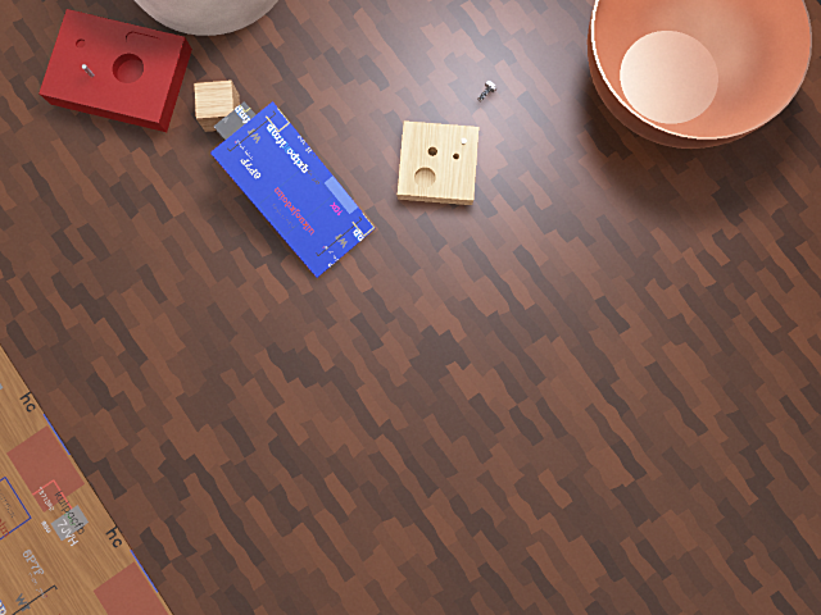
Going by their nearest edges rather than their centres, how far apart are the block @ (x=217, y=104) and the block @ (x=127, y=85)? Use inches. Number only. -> 1.1
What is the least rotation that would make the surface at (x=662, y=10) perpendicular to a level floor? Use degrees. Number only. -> 47
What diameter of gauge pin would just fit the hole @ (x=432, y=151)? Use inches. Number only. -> 0.4
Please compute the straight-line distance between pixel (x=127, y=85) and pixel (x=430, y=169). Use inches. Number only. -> 13.8
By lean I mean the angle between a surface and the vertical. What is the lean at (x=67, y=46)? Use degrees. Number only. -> 90
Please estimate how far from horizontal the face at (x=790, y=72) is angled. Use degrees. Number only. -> 80
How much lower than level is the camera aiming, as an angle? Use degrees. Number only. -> 82
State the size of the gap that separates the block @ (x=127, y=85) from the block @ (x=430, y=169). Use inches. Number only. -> 10.3
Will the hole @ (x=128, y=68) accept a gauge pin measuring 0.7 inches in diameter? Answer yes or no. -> yes
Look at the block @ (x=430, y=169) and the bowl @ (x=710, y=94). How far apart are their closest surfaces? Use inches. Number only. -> 5.2
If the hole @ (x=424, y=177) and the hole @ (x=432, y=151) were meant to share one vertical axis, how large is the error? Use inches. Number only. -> 1.2
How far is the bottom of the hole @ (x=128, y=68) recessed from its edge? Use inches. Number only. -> 0.6
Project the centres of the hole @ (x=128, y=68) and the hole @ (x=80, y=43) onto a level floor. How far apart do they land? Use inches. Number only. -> 2.4
